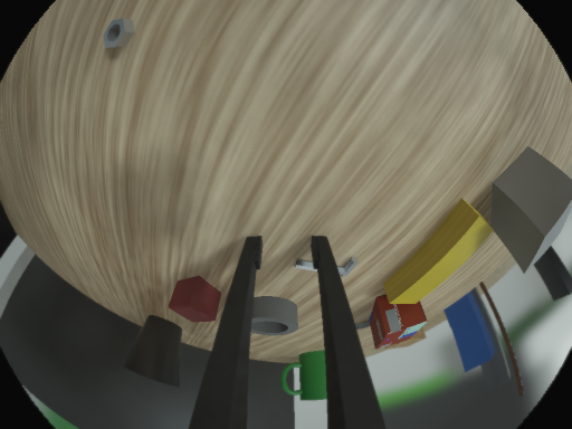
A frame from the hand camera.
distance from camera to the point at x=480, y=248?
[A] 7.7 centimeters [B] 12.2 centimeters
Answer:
B
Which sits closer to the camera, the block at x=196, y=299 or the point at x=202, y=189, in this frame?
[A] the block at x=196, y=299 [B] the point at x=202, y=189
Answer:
B
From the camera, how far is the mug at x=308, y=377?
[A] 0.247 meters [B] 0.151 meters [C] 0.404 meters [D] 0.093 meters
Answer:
A
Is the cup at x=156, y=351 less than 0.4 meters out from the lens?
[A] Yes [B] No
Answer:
A
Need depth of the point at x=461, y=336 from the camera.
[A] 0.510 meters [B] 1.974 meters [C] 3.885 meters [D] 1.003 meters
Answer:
D
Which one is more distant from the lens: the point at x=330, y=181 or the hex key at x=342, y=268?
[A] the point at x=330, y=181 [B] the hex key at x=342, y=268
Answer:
B
